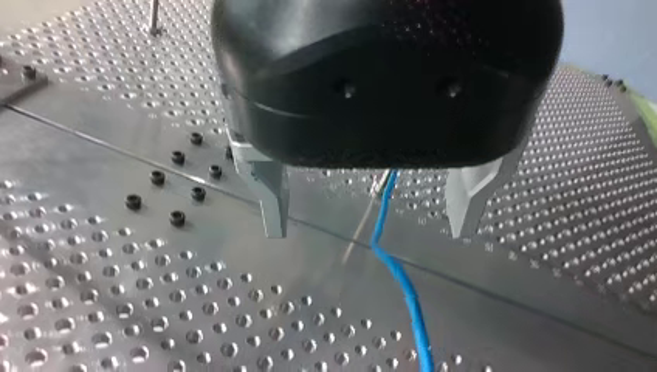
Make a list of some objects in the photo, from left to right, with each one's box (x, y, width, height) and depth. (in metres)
black screw: [22, 65, 15, 16]; 0.373 m
black screw: [126, 194, 15, 17]; 0.308 m
metal rod: [149, 0, 11, 36]; 0.496 m
black screw: [150, 170, 16, 16]; 0.332 m
black screw: [170, 211, 16, 17]; 0.313 m
black screw: [172, 150, 14, 16]; 0.354 m
black screw: [191, 186, 15, 16]; 0.331 m
metal rod: [370, 169, 20, 29]; 0.409 m

